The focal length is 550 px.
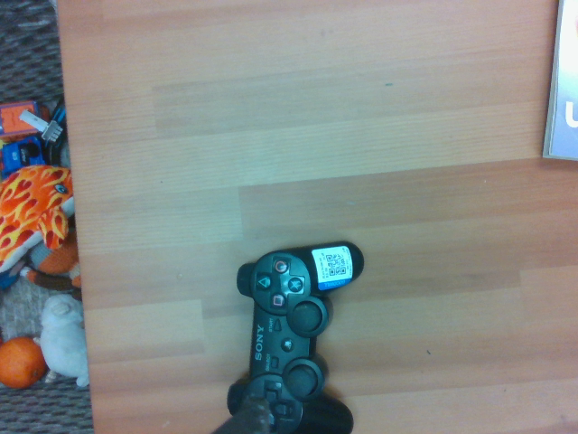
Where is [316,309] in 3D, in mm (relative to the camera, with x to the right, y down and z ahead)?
(19, 70, 389)

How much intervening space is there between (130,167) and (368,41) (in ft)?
0.704

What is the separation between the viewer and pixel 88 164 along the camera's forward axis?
17.42 inches

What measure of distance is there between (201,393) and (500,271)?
0.840 feet

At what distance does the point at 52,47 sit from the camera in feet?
2.361

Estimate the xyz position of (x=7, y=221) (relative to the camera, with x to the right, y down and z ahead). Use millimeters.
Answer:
(-409, 16, 801)

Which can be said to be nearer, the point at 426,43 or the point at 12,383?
the point at 426,43

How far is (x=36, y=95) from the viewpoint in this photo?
33.89 inches

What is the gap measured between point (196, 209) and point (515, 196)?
0.827 ft

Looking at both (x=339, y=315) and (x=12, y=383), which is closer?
(x=339, y=315)

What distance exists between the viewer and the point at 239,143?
1.440 ft

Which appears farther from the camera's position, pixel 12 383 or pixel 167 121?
pixel 12 383

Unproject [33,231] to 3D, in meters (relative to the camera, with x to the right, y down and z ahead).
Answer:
(-0.376, 0.031, 0.811)

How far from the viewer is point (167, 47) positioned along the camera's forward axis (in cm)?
44.1

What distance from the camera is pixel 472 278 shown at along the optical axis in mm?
434

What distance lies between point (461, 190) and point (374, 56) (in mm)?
127

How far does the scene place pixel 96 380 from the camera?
446 mm

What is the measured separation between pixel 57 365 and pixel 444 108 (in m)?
0.698

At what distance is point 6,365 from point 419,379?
0.682 metres

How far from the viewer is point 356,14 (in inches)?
17.22

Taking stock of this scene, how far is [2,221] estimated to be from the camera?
80.0 cm
